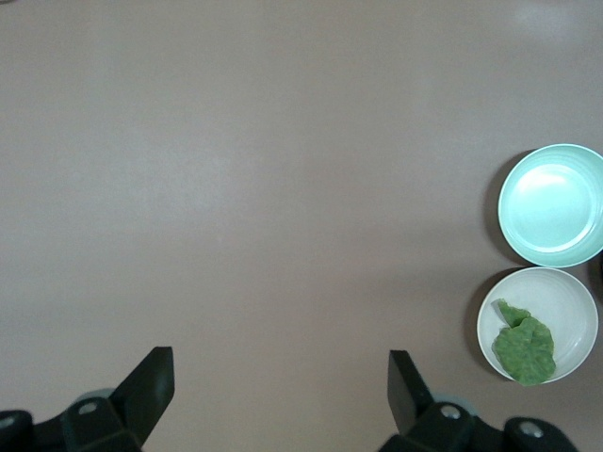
**Give the 3D distance separating the point at [577, 296] and the pale mint-green plate at [552, 203]. If something is missing from the image, reply "skip".**
0.158 m.

**From the camera, how far is the point at [367, 53]?**
0.582 m.

**I'd like the distance from the camera to the dark green lettuce. If something is missing from the image, reply "skip".**
0.606 m.

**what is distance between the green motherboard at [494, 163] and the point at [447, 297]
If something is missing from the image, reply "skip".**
skip

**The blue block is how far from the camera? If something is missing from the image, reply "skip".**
skip

